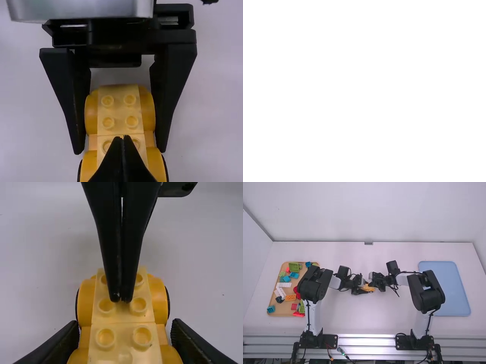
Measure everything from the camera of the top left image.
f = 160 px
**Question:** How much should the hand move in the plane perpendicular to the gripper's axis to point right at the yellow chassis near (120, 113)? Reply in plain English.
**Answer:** Just 0.0 in to the left and 0.3 in up.

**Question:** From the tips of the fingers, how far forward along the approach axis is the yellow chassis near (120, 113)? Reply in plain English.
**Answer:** 0.7 in or so.

